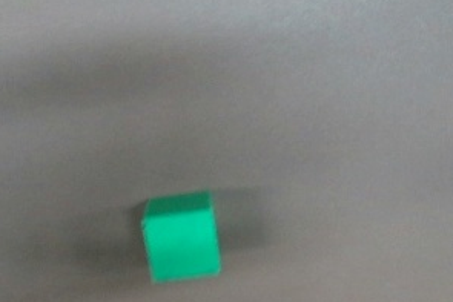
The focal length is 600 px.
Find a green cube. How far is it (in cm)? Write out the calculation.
Location: (178, 221)
Edges: (174, 195), (186, 278)
Apparent size = √((186 − 174)² + (278 − 195)²) = 84 px
Physical size ≈ 4.4 cm
Distance = focal length × physical size ÷ apparent size = 600 × 4.4 ÷ 84 = 31.4 cm
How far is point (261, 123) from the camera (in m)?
0.311
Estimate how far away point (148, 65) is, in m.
0.303
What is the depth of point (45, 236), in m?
0.330
